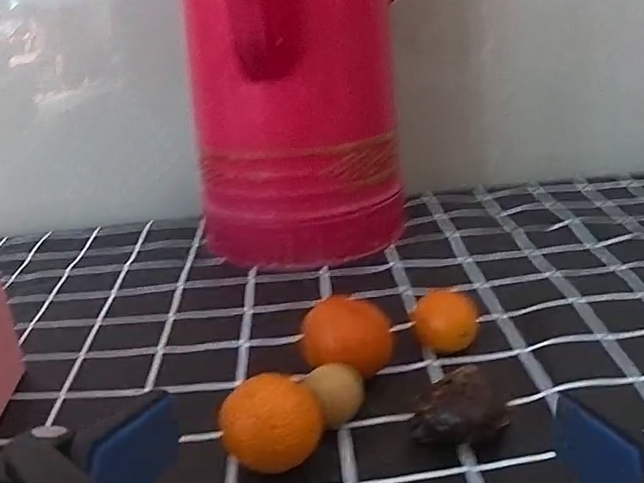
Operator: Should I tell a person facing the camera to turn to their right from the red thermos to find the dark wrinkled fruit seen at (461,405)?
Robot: no
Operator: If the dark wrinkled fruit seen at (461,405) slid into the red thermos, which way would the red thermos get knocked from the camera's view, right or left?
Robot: left
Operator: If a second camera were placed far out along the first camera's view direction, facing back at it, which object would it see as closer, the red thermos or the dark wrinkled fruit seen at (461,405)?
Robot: the red thermos
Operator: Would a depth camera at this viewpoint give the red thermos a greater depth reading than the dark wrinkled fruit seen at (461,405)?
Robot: yes
